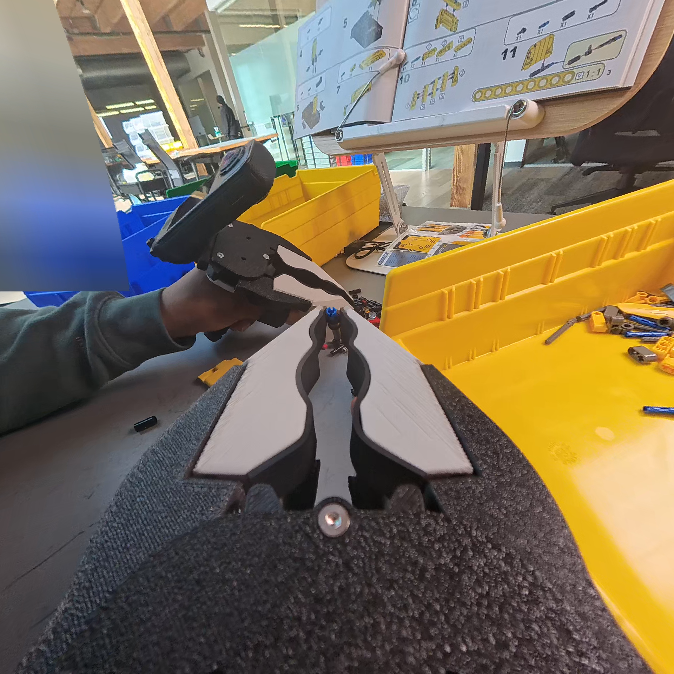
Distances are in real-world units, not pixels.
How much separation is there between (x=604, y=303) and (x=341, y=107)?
1.134ft

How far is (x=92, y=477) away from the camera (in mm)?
226

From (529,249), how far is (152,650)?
0.260 meters

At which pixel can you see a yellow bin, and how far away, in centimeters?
(529, 401), 20.5 centimeters

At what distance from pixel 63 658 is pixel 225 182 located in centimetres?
21.3

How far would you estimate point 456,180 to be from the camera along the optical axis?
233.2 centimetres

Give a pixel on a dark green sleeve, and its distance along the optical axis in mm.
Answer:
(73, 350), 267 mm

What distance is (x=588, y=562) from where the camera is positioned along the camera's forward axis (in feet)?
0.443

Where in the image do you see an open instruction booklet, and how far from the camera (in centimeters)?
(456, 54), 25.6 centimeters

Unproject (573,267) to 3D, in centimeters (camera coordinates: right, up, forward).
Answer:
(19.1, 5.6, 22.8)

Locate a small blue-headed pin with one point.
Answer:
(330, 312)

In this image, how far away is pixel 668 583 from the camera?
12.6 centimetres

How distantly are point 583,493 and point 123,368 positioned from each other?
383 millimetres

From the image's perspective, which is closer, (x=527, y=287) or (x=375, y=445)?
(x=375, y=445)

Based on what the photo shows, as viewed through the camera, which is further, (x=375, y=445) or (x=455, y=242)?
(x=455, y=242)

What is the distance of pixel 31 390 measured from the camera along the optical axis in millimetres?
264

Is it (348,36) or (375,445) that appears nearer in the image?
(375,445)

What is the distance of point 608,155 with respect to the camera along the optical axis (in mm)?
1619

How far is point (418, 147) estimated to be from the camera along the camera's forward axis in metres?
0.309

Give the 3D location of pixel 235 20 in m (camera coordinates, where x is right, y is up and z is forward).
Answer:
(-1.618, 5.015, 4.486)

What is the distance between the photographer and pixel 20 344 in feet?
0.832
